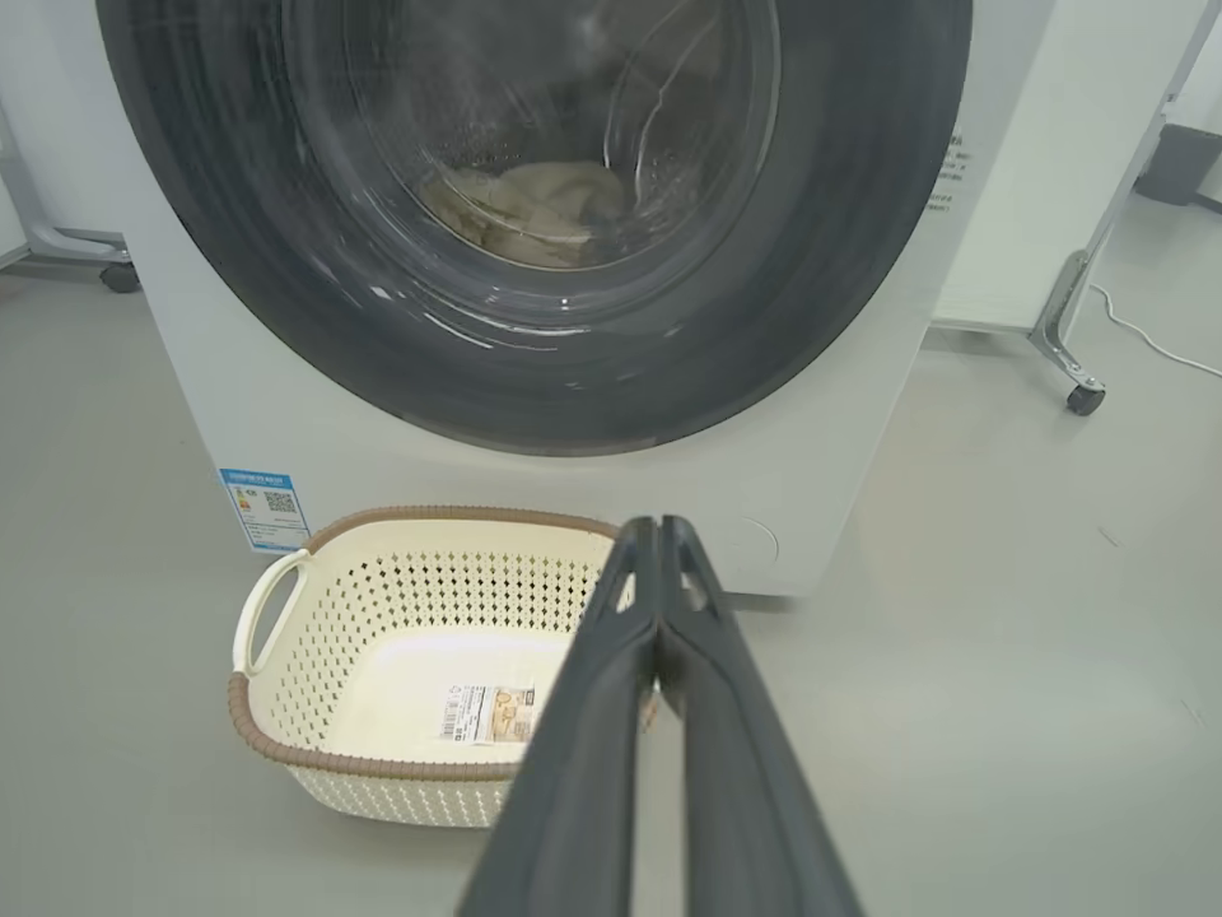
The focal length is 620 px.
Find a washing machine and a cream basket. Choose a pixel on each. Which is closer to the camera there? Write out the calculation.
Washing machine: at (682, 307), depth ≈ 44.8 cm
Cream basket: at (438, 596), depth ≈ 59.8 cm
Comparison: 44.8 < 59.8
Closer: washing machine
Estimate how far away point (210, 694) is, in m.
0.550
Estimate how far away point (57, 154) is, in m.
1.098
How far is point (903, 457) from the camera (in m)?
0.941
